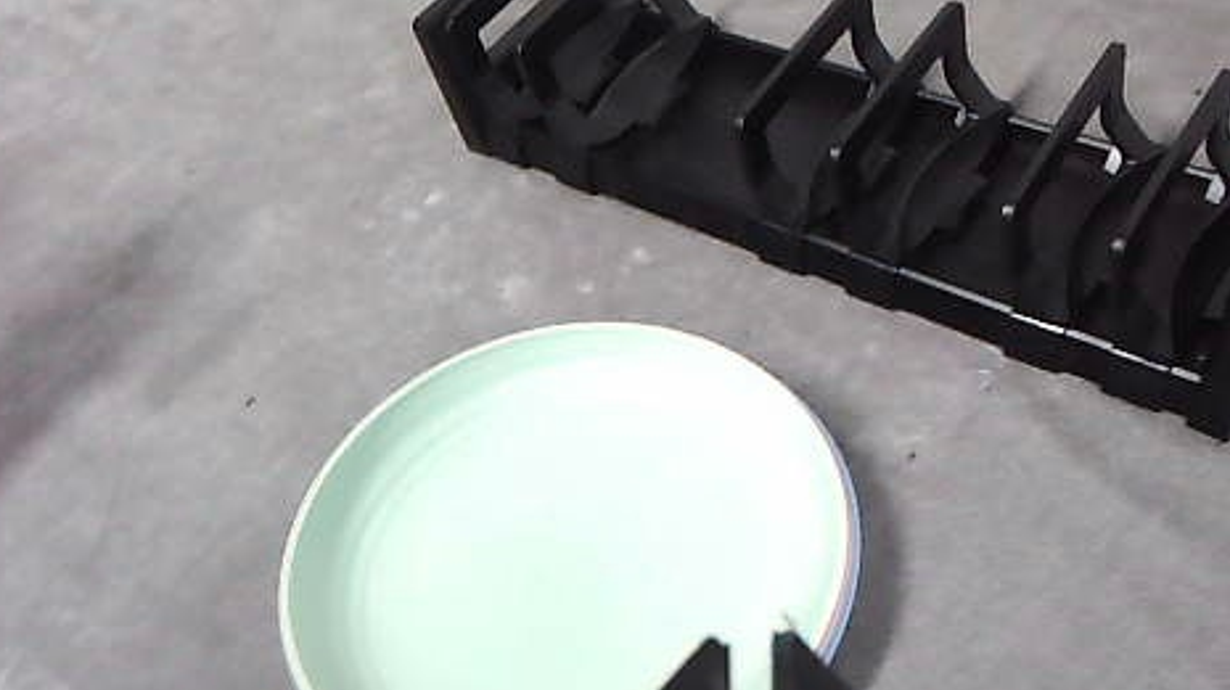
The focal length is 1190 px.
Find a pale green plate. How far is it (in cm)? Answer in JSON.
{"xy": [580, 500], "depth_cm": 47.2}
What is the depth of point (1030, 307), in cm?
47.3
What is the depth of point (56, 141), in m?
0.69
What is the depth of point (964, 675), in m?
0.41
